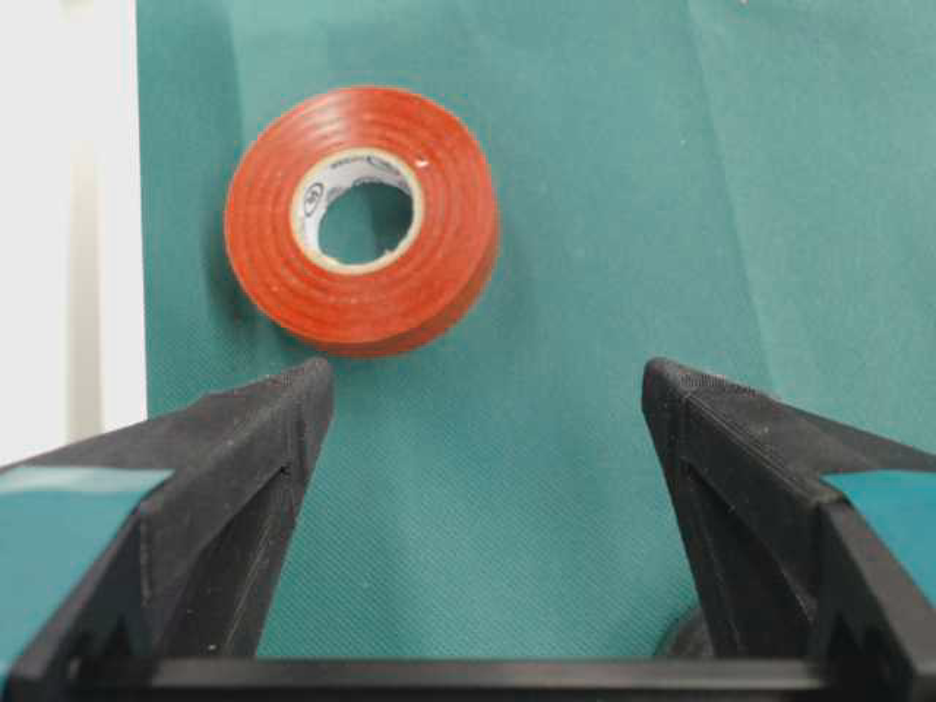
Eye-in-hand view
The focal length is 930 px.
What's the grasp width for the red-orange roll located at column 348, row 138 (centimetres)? ~7.4 cm
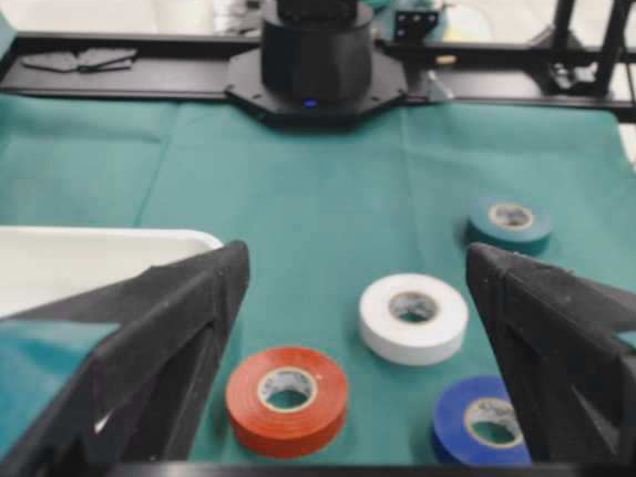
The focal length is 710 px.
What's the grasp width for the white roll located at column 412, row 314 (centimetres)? ~7.4 cm
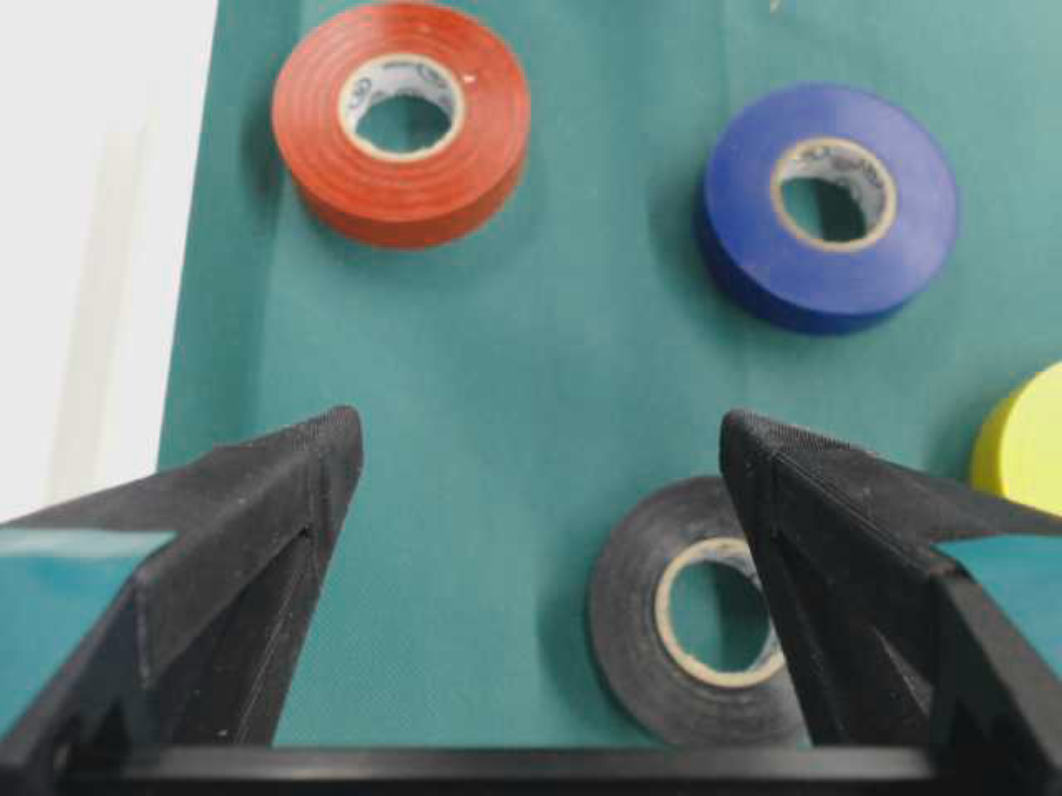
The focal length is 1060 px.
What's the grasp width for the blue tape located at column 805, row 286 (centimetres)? ~7.3 cm
